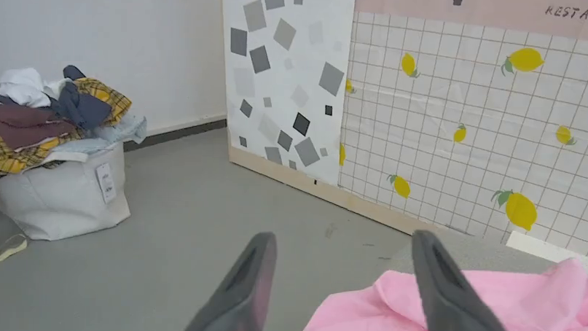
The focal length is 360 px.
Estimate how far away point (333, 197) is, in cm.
129.6
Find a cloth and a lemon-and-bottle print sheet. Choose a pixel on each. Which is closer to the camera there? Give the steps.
Cloth: pixel (25, 125), depth ~ 85.6 cm
Lemon-and-bottle print sheet: pixel (290, 3), depth ~ 107.5 cm
Compare the depths: 85.6 < 107.5
Answer: cloth
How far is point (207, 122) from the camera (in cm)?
189.3
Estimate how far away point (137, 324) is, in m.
0.816
